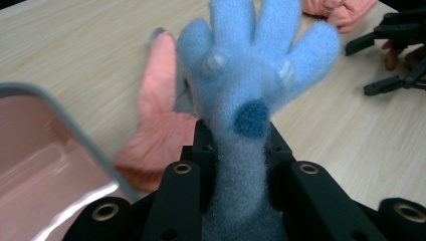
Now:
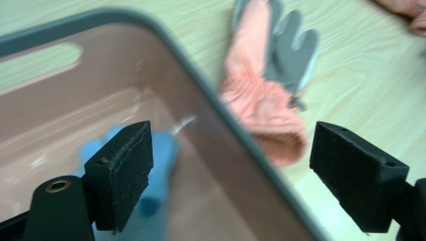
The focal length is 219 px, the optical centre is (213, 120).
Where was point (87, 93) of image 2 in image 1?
[2, 160]
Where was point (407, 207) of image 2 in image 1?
on the gripper
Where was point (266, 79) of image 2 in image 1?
[176, 112]
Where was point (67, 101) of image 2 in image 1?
out of view
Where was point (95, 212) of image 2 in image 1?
on the gripper
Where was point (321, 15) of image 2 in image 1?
hidden
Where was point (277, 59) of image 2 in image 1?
[189, 89]
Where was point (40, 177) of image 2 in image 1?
out of view
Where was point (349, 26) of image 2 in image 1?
hidden
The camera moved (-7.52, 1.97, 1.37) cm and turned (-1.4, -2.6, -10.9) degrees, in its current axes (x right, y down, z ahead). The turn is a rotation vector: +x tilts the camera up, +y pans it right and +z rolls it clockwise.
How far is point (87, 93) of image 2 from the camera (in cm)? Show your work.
Same point in image 1: (2, 160)
Lens distortion: small
With the camera's turn undone = (2, 160) rotated by (1.4, 2.6, 10.9) degrees = (18, 115)
Shift in x = 18 - 87 = -69 px
Pixels from centre = 18 - 213 = -195 px
Depth = (focal length * move right - pixels from centre * move ahead) / shift = (219 * (-7.52) - (-195) * 1.37) / (-69) = (-1646.88 - (-267.15)) / (-69) = -1379.73 / (-69) = 20.0 cm
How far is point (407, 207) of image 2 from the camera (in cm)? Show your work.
Same point in image 1: it moves with the camera, so can't triangulate
Estimated depth ~ 6.2 cm
